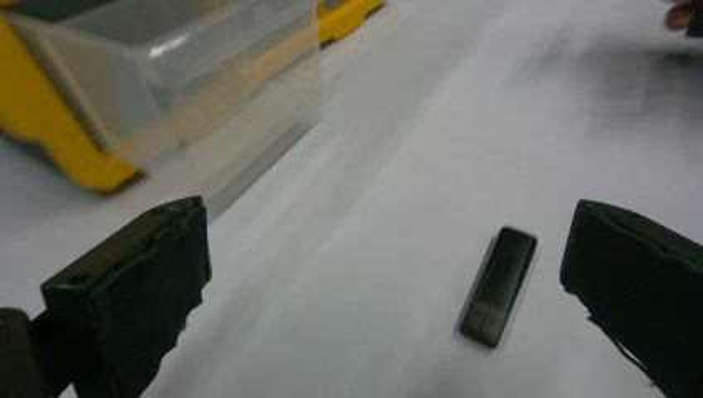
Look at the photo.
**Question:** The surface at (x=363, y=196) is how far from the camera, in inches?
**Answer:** 8.4

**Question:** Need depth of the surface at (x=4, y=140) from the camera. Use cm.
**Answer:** 27.3

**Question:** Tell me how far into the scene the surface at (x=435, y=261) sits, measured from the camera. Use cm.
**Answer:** 18.1

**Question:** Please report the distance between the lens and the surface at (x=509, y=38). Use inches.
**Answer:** 14.1

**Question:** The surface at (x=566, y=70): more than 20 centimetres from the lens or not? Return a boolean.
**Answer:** true

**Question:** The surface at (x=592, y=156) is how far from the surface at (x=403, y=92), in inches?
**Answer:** 5.7

